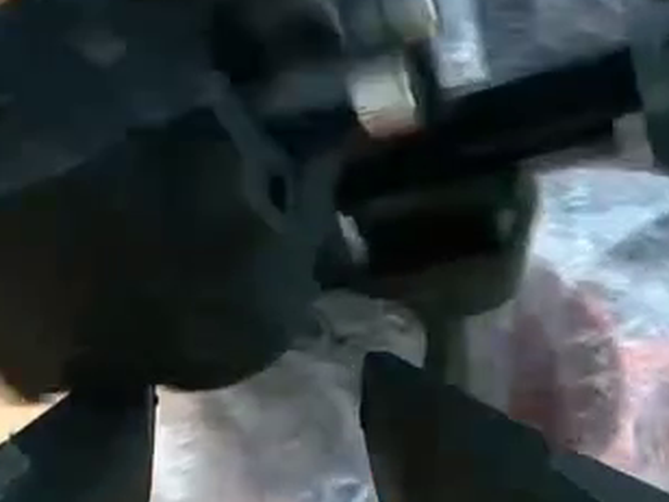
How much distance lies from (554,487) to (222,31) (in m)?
0.06

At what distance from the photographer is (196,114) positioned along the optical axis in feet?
0.24

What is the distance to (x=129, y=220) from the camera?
7.7 centimetres

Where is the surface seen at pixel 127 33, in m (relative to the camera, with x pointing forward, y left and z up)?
(0.076, 0.023, 0.024)

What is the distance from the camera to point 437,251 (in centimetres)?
14.0

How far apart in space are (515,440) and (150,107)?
0.05 meters

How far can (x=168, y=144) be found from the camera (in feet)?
0.24

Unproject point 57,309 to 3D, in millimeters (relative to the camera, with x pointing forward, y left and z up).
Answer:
(81, 34, -7)

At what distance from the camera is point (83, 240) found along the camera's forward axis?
0.253 ft

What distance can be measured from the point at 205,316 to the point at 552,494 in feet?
0.14

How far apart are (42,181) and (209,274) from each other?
23mm

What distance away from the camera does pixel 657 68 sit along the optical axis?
0.347 ft

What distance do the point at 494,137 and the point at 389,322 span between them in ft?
0.15

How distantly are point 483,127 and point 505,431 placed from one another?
58 mm

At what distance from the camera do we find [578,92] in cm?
11.3

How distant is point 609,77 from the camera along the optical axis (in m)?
0.11

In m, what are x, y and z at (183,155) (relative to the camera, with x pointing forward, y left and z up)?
(0.074, 0.016, 0.010)

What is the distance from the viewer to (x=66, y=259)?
3.07 inches
